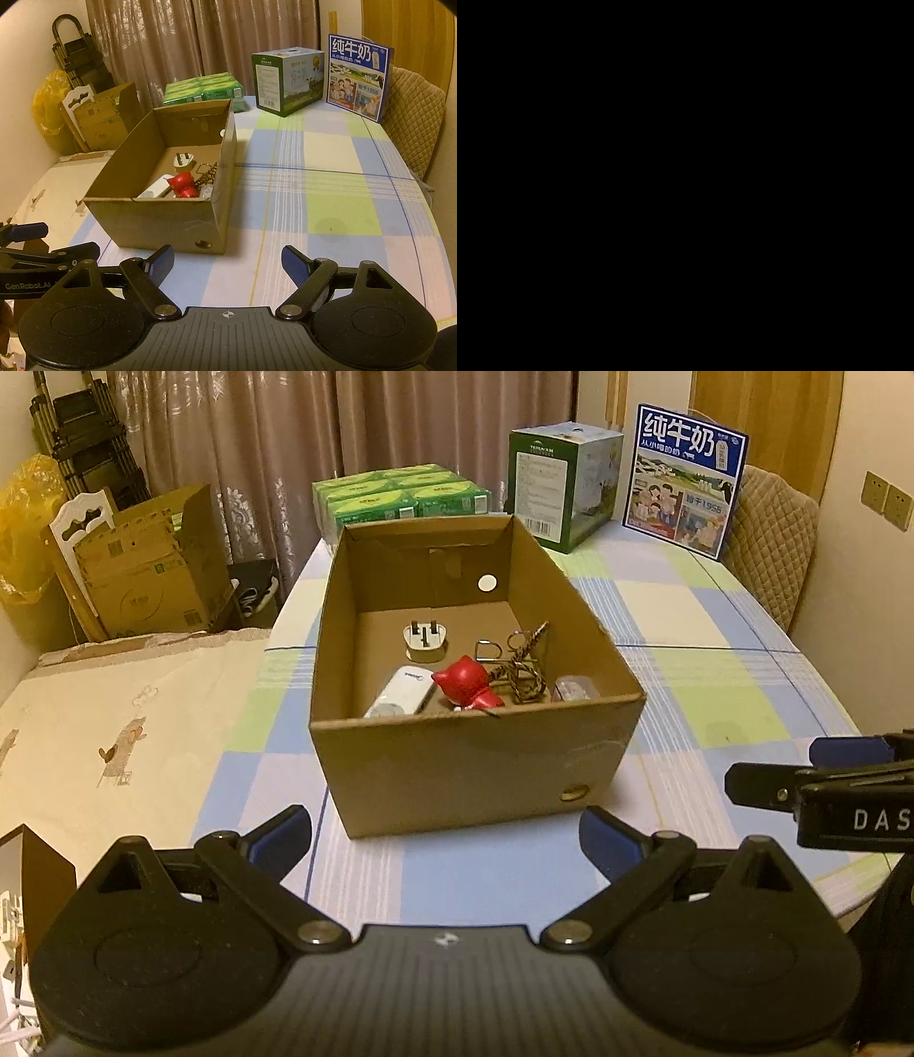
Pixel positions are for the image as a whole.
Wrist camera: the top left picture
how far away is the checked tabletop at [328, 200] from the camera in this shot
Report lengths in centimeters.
about 38.7cm
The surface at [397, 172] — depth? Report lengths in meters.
about 0.409m
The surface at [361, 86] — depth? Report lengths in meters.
about 0.544m
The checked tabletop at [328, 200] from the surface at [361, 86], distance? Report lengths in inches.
about 18.9in
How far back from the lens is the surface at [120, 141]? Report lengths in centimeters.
about 121.1cm
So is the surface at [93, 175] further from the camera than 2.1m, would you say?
no
